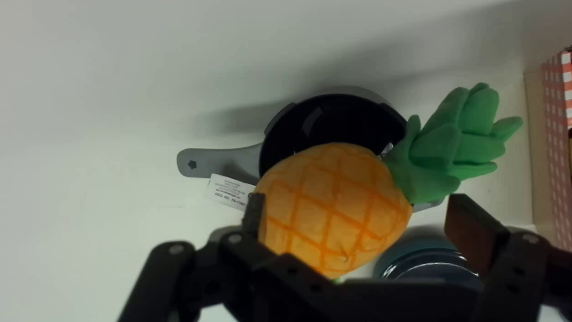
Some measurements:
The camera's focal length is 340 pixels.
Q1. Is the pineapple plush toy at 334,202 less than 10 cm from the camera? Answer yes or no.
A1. no

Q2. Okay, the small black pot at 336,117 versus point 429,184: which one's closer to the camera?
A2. point 429,184

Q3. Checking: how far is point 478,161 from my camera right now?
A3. ~19.5 cm

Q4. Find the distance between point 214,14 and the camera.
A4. ~30.2 cm

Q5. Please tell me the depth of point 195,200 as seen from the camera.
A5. ~35.1 cm

